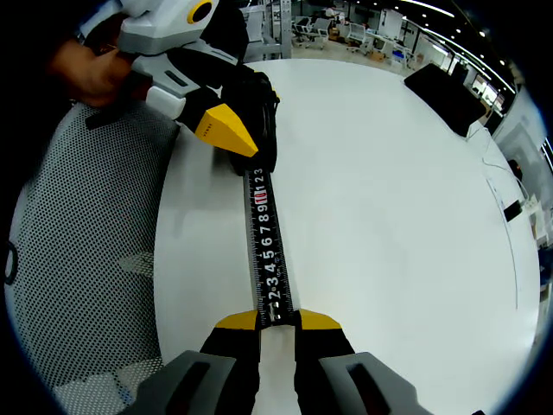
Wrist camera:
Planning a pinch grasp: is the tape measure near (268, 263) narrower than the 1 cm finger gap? no
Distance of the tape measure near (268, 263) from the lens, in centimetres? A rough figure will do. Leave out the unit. 12
